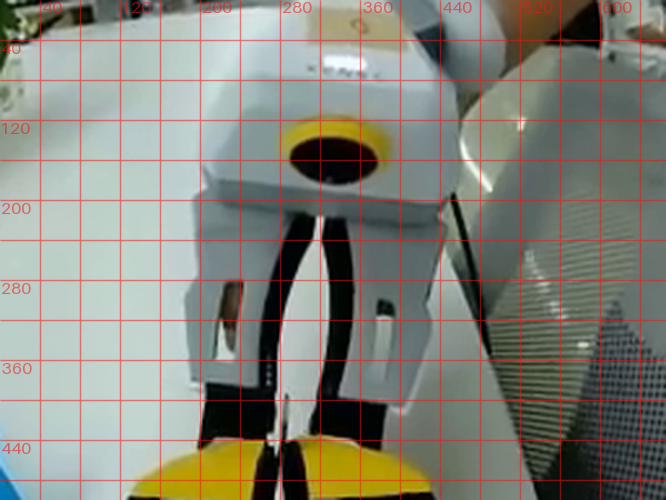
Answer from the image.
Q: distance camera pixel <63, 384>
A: 27.0 centimetres.
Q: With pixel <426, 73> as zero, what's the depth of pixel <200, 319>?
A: 3.9 centimetres.
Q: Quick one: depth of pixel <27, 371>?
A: 27.5 centimetres.
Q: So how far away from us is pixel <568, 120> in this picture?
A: 30.8 centimetres.
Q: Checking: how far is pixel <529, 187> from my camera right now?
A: 33.7 centimetres.
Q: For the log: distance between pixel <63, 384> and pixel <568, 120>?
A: 33.3 centimetres.
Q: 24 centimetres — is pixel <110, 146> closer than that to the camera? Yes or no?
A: No.
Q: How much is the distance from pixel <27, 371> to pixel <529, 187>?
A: 32.7 centimetres.
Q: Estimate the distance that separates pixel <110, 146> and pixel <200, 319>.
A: 47.4 centimetres.
